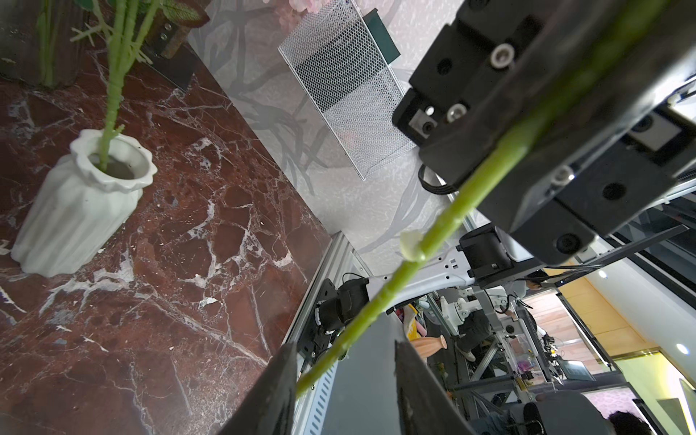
Find the left/right offset of the white ribbed vase @ (85, 201) relative to the tips of the gripper.
A. left: 0.206 m
B. right: 0.206 m
Answer: A
how far do I still have to push forward to be even with the white ribbed vase @ (85, 201)
A. 0.114 m
B. 0.365 m
C. 0.204 m
Answer: A
